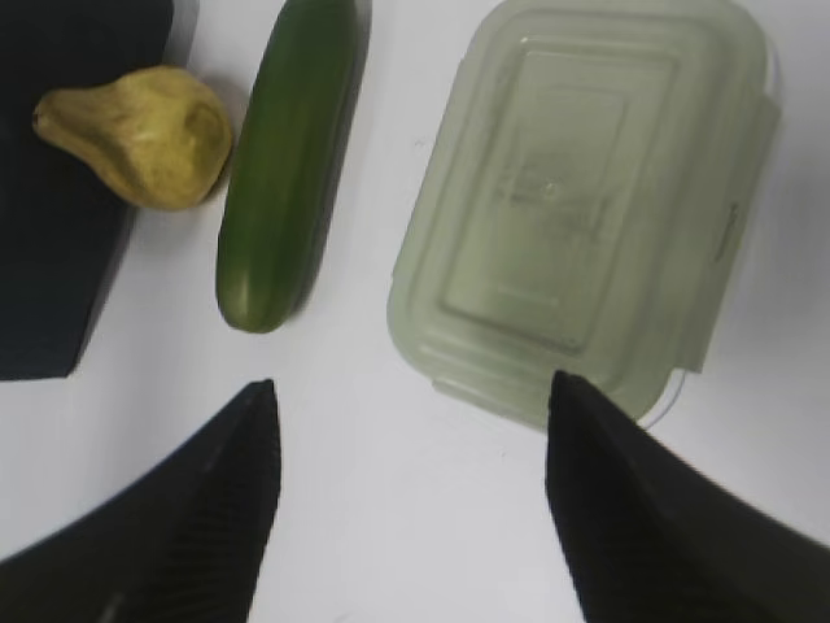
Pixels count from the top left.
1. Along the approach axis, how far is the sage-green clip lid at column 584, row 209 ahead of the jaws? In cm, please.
Approx. 9.1 centimeters.
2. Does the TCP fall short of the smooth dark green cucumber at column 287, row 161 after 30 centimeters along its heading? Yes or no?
No
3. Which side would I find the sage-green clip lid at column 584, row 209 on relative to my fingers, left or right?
Right for the sage-green clip lid at column 584, row 209.
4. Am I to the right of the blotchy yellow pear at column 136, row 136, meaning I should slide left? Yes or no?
Yes
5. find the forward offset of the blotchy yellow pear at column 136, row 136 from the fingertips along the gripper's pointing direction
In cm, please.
Roughly 20.7 centimeters.
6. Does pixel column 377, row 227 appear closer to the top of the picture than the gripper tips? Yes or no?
Yes.
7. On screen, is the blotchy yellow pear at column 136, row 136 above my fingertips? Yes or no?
Yes.
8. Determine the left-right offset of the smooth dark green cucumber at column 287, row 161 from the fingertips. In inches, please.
2.1 inches left, more or less.
